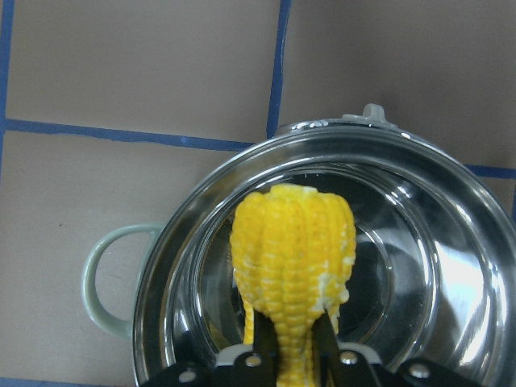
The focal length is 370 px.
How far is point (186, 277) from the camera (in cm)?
24.1
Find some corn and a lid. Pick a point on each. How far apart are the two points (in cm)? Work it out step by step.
Corn: pixel (293, 235), depth ≈ 14.8 cm
Lid: pixel (430, 285), depth ≈ 28.7 cm
Gap across the image ≈ 13.0 cm
Depth gap = 28.7 - 14.8 = 13.9 cm
Straight-line distance = √(gap across the image² + depth gap²) = √(13.0² + 13.9²) = 19.0 cm
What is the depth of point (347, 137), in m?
0.21
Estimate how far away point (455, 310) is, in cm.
26.5
